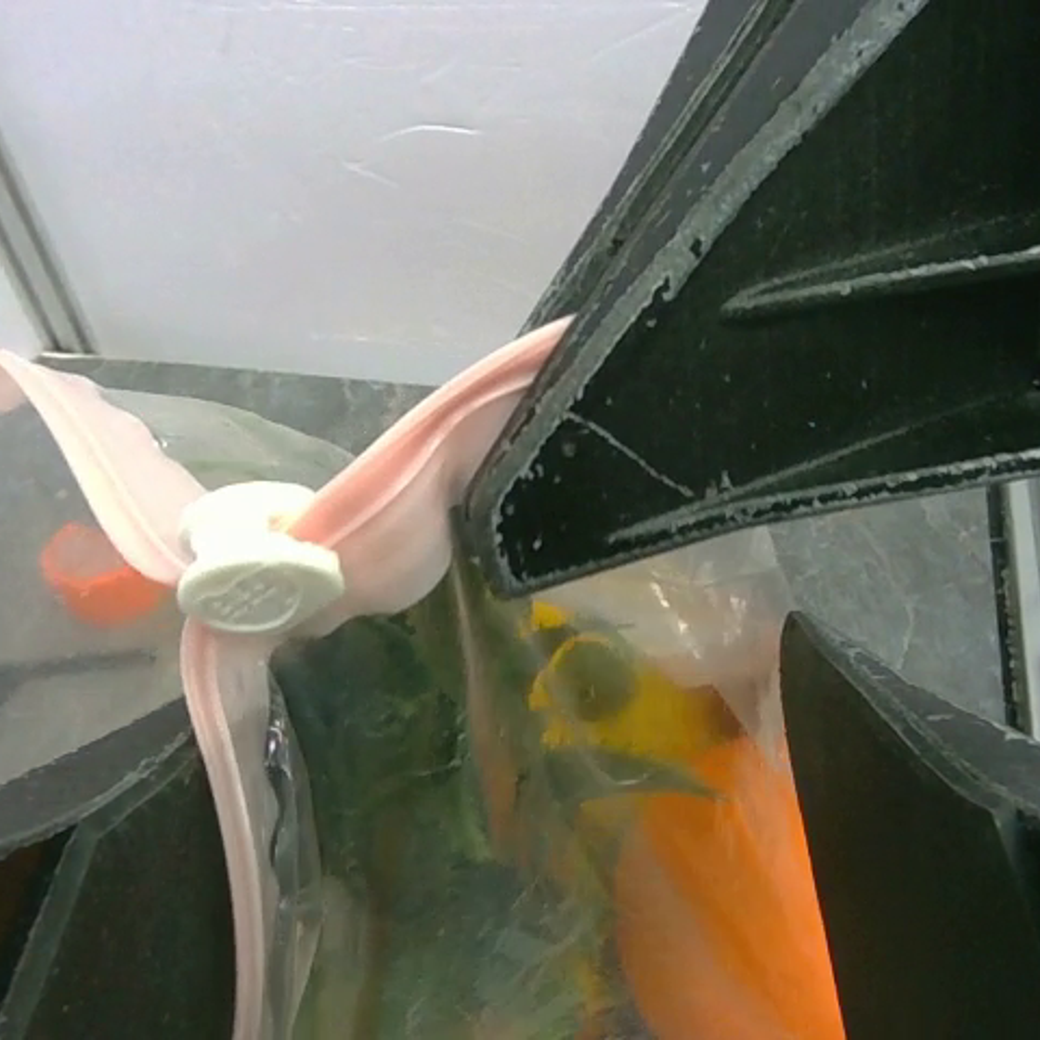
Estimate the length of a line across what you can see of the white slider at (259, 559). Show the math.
Real size ≈ 1.3 cm
Opposite edges: (193, 559), (336, 559)
Size in the image = 336 - 193 = 143 px
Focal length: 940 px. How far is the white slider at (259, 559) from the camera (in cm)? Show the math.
Distance from the camera = focal length × real size / size in the image = 940 × 1.3 / 143 = 8.5 cm
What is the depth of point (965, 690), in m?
0.436
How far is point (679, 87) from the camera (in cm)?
10.2
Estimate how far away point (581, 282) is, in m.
0.099
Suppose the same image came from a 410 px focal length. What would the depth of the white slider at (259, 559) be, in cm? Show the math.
Distance from the camera = focal length × real size / size in the image = 410 × 1.3 / 143 = 3.7 cm
